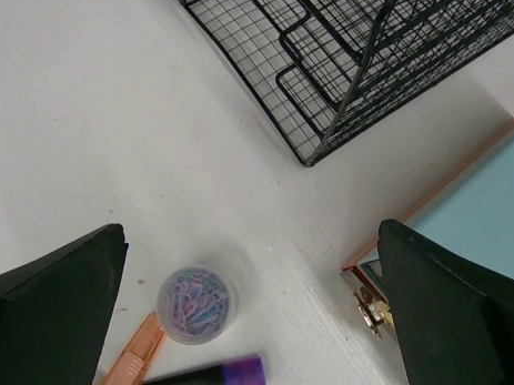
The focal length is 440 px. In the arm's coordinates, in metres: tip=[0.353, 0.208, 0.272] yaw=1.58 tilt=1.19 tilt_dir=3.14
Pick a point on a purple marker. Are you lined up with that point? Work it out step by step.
Purple marker: pixel (235, 377)
Where the gripper would land if it went straight down: (256, 284)
Gap right in the image ≈ -0.017 m
Gap up in the image ≈ -0.074 m
Image right, in the arm's axes = (cos(yaw), sin(yaw)) = (cos(1.58), sin(1.58)) = (-0.009, 1.000)
Image up, in the arm's axes = (-sin(yaw), cos(yaw)) = (-1.000, -0.009)
Move = gap right × image right + gap up × image up = -0.017 × (-0.009, 1.000) + (-0.074) × (-1.000, -0.009) = (0.074, -0.016) m
New position = tip + move = (0.353, 0.208) + (0.074, -0.016) = (0.427, 0.192) m
Distance to move = √(0.074² + (-0.016)²) = 0.076 m
Lined up (within 0.02 m)? 0.076 ≥ 0.02, so no
